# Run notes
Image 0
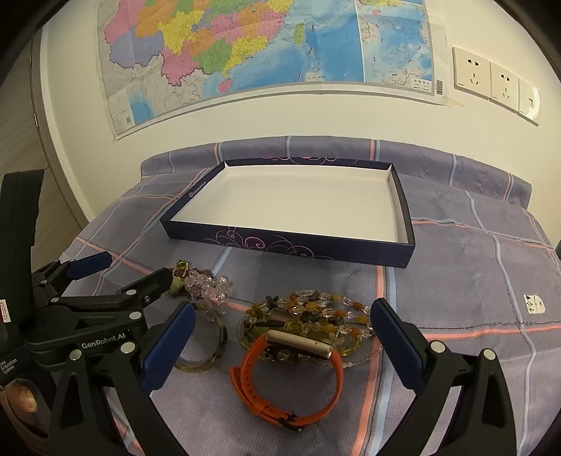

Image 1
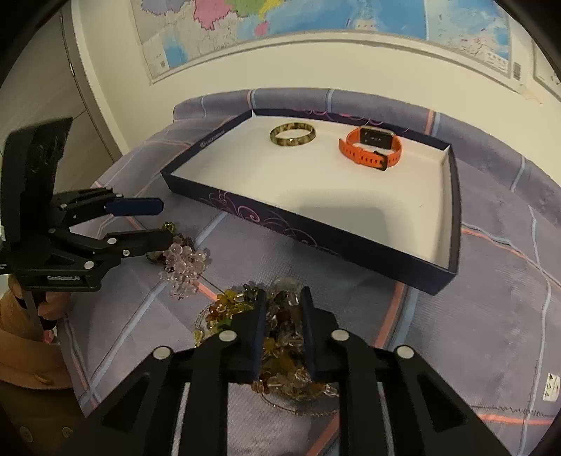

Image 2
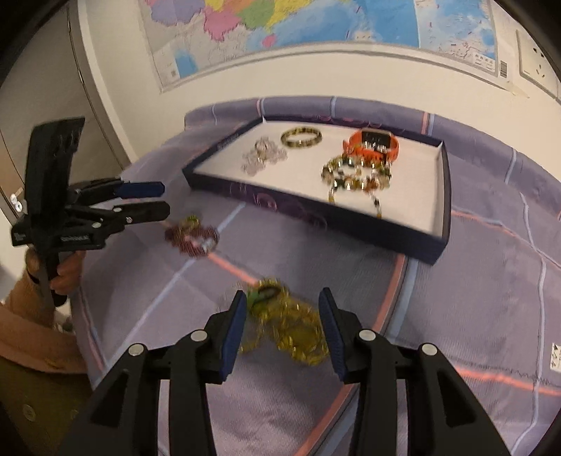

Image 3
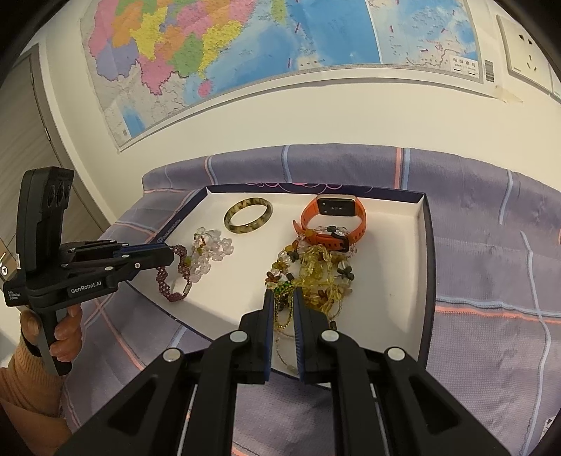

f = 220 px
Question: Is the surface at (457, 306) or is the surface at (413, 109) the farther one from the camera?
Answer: surface at (413, 109)

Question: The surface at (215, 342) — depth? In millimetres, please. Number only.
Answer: 73

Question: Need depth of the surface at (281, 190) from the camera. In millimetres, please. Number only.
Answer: 257

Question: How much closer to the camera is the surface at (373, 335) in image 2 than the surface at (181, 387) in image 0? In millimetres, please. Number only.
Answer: 52

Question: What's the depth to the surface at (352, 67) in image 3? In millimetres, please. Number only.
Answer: 184

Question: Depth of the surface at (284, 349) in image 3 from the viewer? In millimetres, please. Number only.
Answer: 142

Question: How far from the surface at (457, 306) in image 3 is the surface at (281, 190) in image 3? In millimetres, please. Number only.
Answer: 225

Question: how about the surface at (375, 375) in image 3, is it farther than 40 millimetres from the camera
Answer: Yes

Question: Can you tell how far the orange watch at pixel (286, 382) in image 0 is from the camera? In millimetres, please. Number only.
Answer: 127

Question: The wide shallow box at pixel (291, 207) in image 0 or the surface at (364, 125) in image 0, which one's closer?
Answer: wide shallow box at pixel (291, 207) in image 0

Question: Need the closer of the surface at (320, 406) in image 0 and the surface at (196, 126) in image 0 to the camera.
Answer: surface at (320, 406) in image 0

